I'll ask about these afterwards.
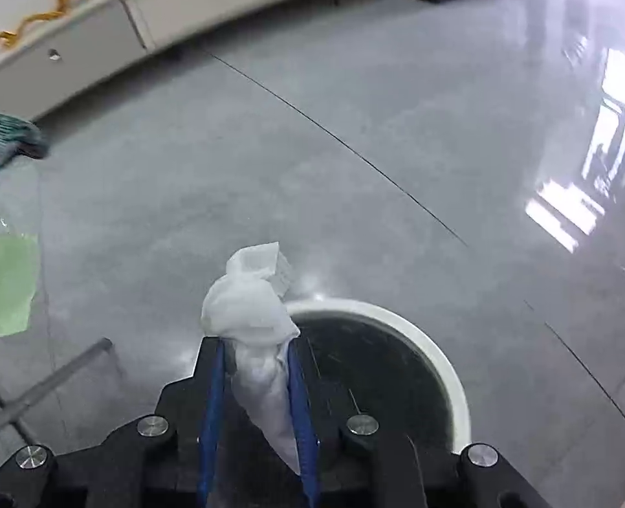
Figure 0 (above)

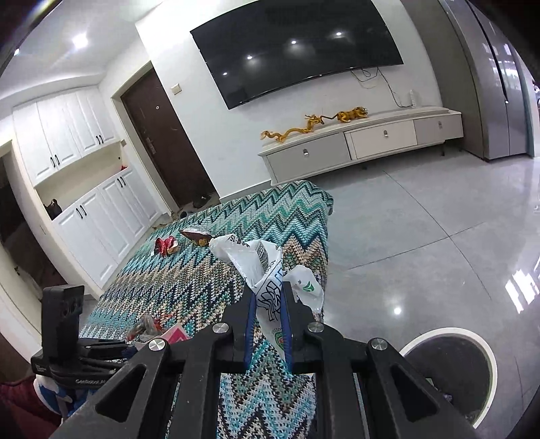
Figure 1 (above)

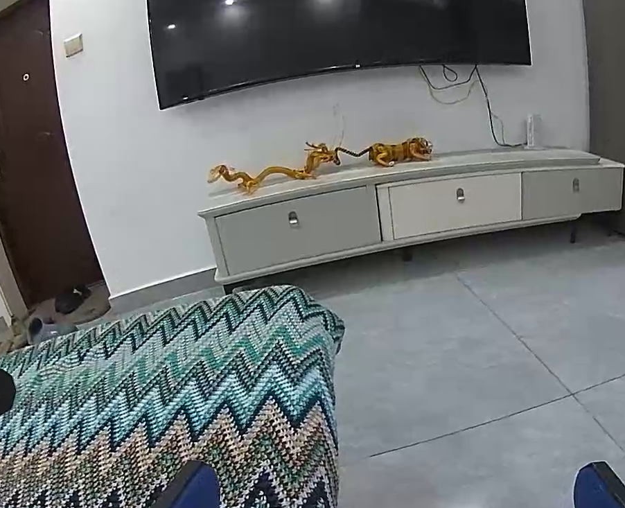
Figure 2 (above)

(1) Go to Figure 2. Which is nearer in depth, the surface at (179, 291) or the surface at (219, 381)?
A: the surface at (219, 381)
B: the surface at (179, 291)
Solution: A
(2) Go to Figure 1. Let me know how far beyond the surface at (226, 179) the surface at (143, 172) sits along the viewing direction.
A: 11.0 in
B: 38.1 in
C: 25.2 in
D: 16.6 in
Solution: D
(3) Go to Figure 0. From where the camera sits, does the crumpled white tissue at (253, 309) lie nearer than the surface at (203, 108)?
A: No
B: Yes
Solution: B
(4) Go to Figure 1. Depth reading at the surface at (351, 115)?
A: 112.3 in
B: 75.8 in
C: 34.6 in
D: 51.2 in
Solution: D
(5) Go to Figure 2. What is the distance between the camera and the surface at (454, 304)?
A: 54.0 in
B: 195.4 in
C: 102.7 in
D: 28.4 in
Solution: A
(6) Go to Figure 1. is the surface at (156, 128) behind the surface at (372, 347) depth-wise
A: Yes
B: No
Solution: A
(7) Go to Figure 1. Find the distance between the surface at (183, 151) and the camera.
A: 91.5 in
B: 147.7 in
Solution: A
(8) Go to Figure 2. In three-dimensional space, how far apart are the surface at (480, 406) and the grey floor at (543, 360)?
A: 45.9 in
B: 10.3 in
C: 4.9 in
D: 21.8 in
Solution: B
